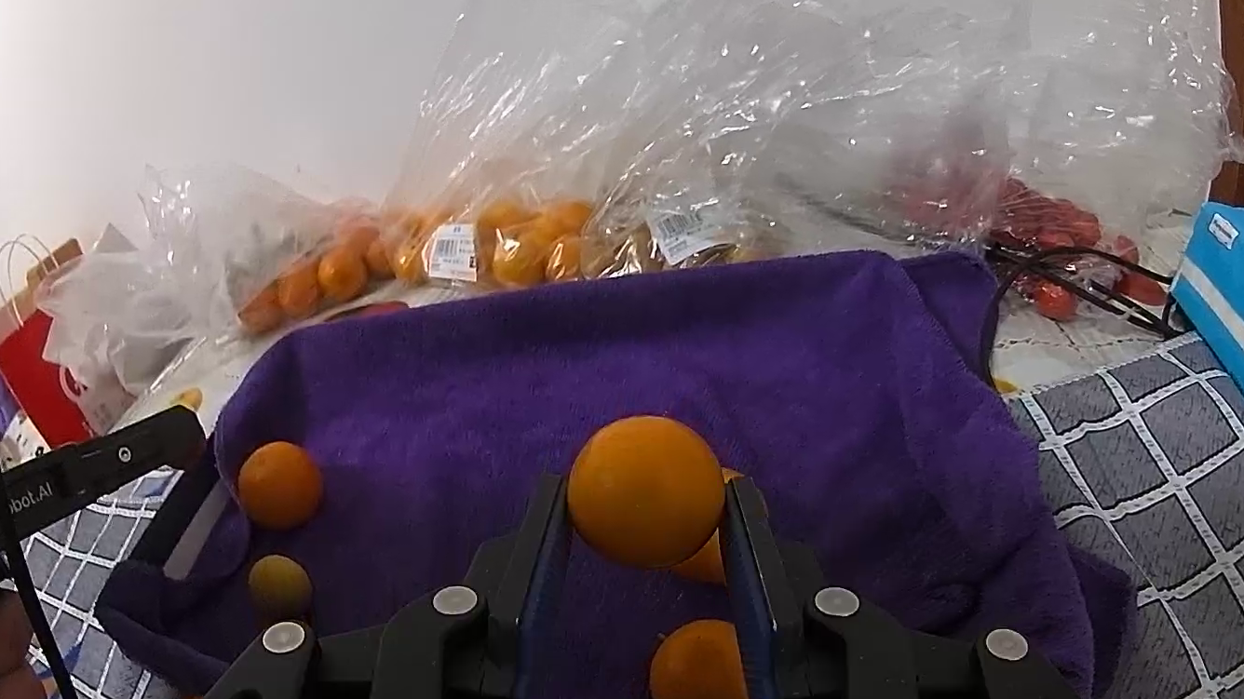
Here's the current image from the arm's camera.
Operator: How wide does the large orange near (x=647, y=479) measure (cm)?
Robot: 3.0
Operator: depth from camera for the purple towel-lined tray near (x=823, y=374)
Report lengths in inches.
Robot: 8.9
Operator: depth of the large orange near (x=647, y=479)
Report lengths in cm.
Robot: 10.1
